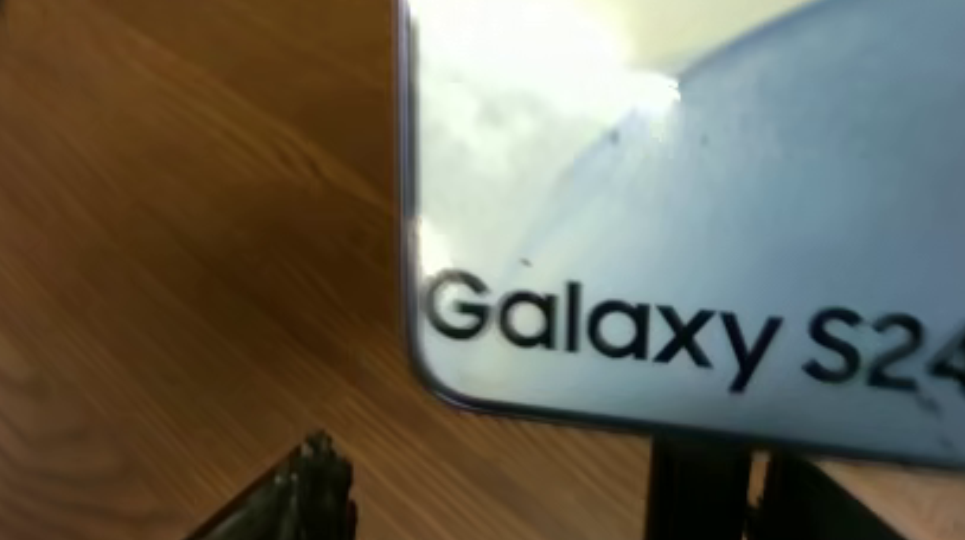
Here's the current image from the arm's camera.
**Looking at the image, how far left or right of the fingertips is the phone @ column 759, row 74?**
From here, 0.017 m right.

